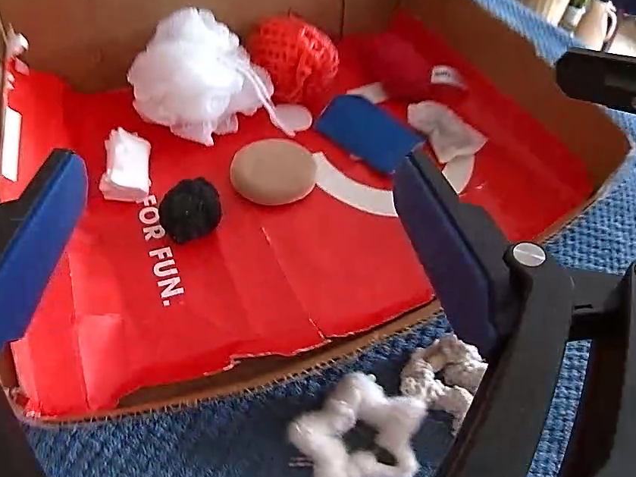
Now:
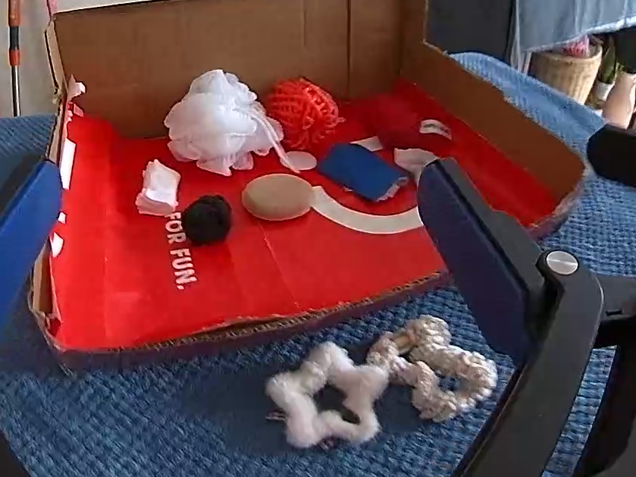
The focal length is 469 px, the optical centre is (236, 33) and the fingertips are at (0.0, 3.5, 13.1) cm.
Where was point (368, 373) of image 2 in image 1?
[403, 407]
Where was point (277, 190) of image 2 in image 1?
[272, 164]
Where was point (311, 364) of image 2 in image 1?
[339, 403]
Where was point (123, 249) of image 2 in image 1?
[90, 252]
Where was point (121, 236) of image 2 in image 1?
[86, 233]
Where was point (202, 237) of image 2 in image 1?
[187, 235]
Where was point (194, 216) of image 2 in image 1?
[176, 211]
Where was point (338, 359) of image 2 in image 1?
[368, 393]
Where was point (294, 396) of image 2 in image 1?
[321, 442]
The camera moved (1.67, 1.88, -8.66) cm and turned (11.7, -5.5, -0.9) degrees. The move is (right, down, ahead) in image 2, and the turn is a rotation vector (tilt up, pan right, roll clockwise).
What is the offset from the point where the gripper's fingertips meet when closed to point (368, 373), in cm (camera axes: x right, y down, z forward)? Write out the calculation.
In image 1: (403, 407)
Lens distortion: too large to triangulate
Depth ≈ 19.5 cm
Right of the camera ≈ 7.0 cm
Down from the camera ≈ 18.2 cm
From the fingertips = (right, down, depth) − fingertips = (7.0, 18.2, 19.5) − (0.0, 3.5, 13.1) = (7.0, 14.7, 6.4) cm
Would the fingertips close on that exact spot? no
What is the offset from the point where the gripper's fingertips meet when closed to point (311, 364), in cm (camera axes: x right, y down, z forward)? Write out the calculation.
In image 1: (339, 403)
Lens distortion: too large to triangulate
Depth ≈ 20.3 cm
Right of the camera ≈ 4.0 cm
Down from the camera ≈ 17.7 cm
From the fingertips = (right, down, depth) − fingertips = (4.0, 17.7, 20.3) − (0.0, 3.5, 13.1) = (4.0, 14.2, 7.2) cm
Would the fingertips close on that exact spot? no
